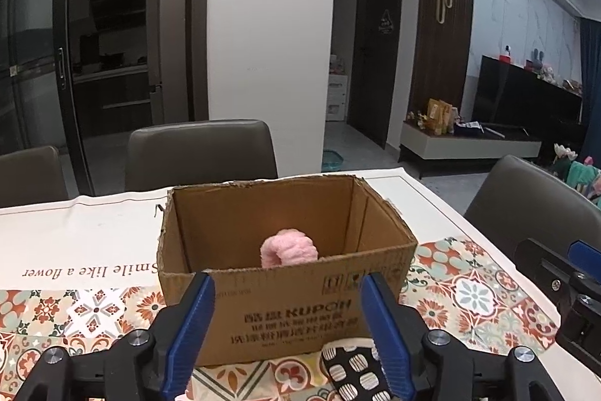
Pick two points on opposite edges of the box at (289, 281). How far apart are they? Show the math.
Real size: about 20.2 cm
Endpoints: (281, 179), (295, 354)
Size in the image = sqrt((295 - 281)^2 + (354 - 179)^2) = 176 px
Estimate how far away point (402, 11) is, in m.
2.300
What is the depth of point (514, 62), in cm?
247.4
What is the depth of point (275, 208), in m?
0.380
